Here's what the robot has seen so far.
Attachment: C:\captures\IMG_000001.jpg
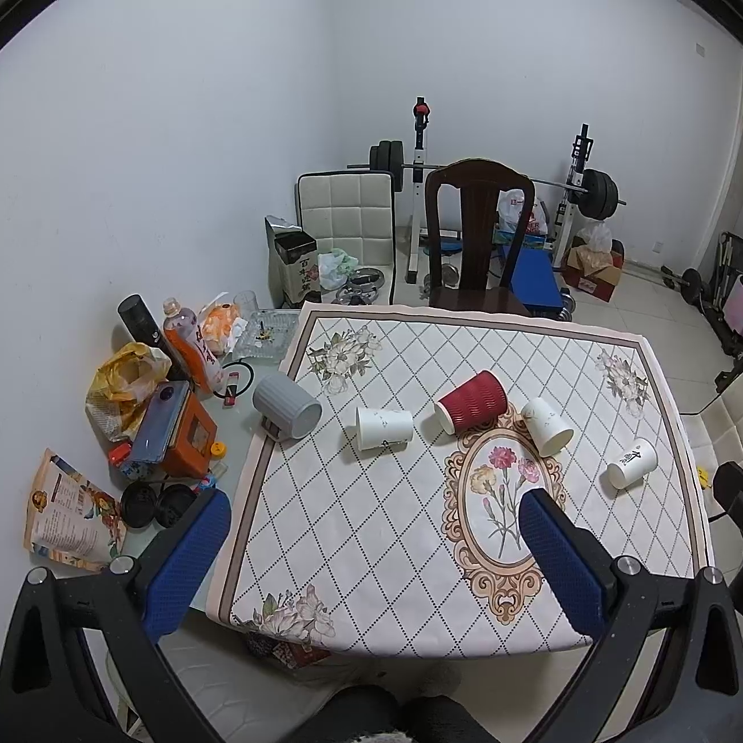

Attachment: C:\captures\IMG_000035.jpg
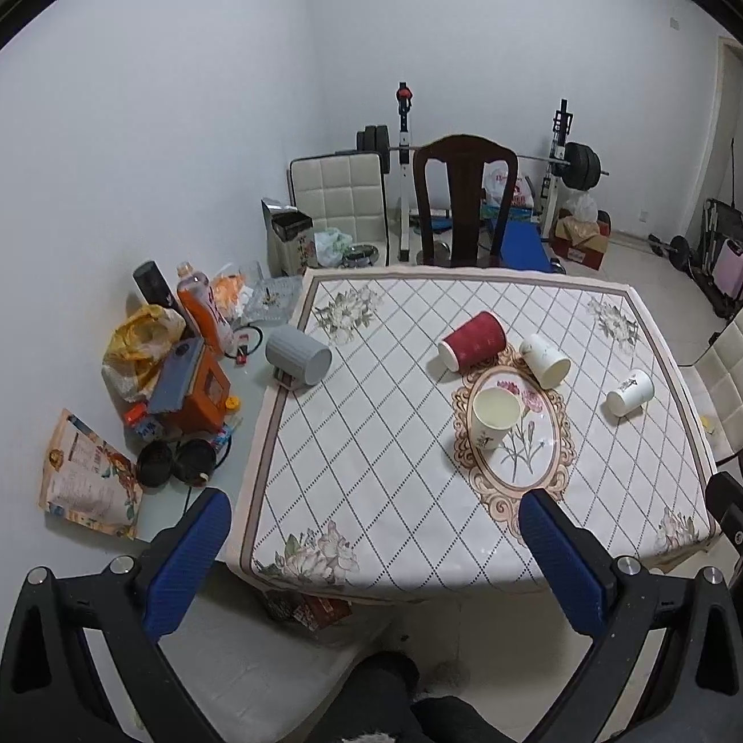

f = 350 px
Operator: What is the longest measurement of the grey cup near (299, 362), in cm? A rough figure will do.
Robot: 13 cm
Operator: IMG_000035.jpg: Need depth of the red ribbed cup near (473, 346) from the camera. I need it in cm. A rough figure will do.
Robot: 59 cm
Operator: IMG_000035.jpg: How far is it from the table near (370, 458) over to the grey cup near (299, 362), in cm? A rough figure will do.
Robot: 20 cm
